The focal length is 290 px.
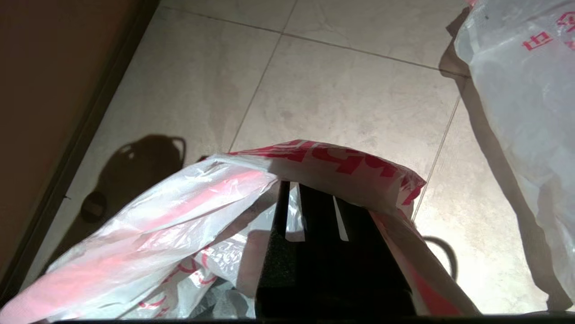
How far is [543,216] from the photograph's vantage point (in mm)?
298

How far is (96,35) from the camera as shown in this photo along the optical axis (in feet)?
1.762

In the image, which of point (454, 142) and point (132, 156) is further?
point (132, 156)

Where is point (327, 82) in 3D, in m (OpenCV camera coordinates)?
(0.064, -0.131, 0.470)

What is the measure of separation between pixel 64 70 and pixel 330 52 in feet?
1.543

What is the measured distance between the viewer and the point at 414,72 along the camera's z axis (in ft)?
1.422

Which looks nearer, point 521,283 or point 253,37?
point 521,283

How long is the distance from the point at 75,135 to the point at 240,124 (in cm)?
34.1

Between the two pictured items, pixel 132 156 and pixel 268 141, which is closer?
pixel 268 141

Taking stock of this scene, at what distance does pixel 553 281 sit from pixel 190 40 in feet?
2.212

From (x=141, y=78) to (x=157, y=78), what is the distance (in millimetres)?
39

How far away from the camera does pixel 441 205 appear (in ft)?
1.270

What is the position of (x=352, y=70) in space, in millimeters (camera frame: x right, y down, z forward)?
(104, -149, 462)

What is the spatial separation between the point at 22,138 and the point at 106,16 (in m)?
0.264

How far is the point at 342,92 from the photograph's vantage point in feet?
1.506

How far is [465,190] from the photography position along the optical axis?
15.07 inches

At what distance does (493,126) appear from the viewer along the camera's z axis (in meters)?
0.332

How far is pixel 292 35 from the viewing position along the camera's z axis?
0.507 metres

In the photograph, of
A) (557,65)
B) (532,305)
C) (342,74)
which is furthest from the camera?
(342,74)

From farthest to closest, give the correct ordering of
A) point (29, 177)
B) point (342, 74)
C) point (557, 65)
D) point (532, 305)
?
point (29, 177) > point (342, 74) > point (532, 305) > point (557, 65)

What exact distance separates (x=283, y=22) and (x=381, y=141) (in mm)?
280

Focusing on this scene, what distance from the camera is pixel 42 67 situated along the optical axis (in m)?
0.482

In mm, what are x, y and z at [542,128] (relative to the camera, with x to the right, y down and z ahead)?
(253, -34, 284)
